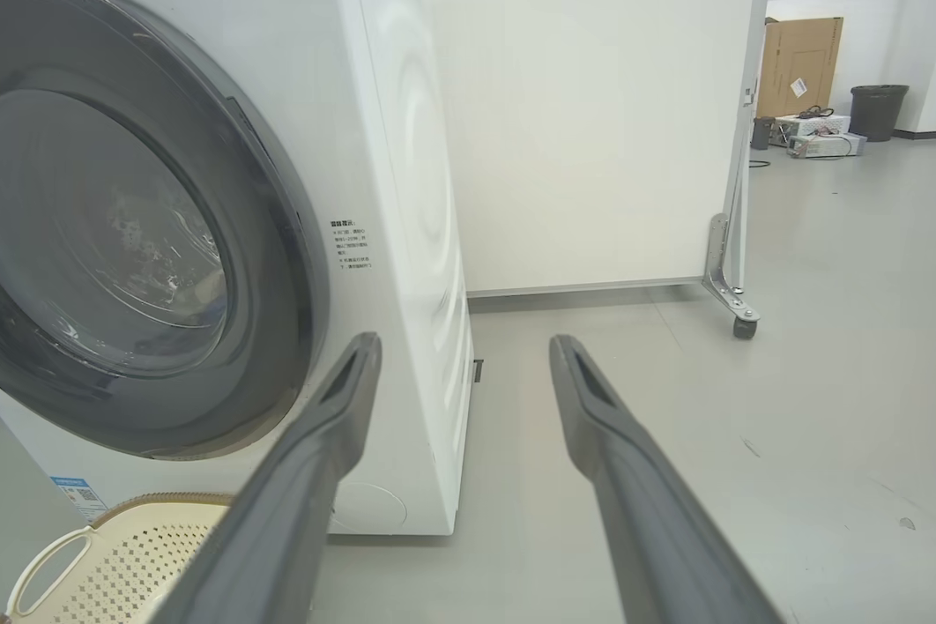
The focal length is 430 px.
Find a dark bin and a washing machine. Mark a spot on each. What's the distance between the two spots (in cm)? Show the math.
Dark bin: at (875, 109), depth ≈ 234.9 cm
Washing machine: at (404, 210), depth ≈ 43.1 cm
Offset across the image ≈ 275.1 cm
Depth offset = 234.9 − 43.1 = 191.8 cm
Distance = √(offset across the image² + depth offset²) = √(275.1² + 191.8²) = 335.4 cm
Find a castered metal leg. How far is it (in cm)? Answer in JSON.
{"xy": [718, 275], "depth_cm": 101.4}
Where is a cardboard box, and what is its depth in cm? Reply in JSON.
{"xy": [797, 65], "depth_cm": 255.8}
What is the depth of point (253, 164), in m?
0.325
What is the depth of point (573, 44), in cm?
80.1
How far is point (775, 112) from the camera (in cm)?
270.8
